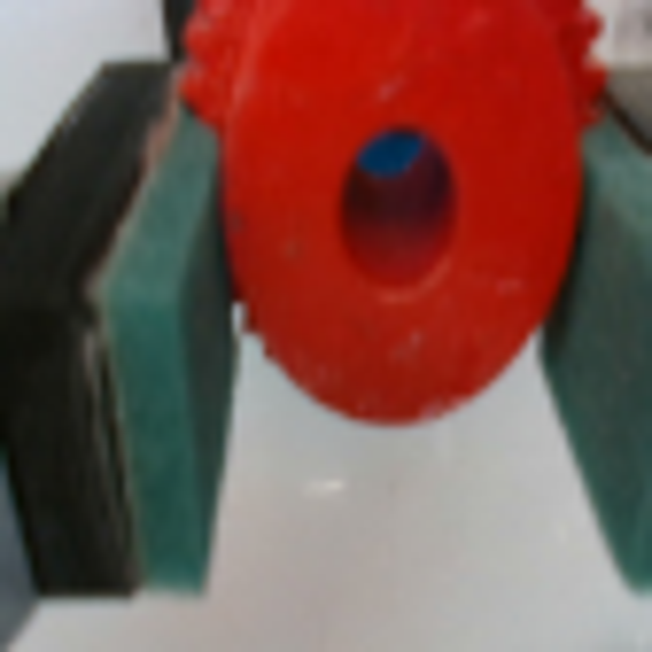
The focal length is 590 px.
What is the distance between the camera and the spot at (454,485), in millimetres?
approximately 329 millimetres
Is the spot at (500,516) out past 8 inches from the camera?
yes
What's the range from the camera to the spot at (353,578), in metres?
approximately 0.340 metres
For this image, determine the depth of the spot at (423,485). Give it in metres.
approximately 0.329 metres
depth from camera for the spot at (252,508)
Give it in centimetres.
approximately 33.6 centimetres
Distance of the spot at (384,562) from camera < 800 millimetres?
yes
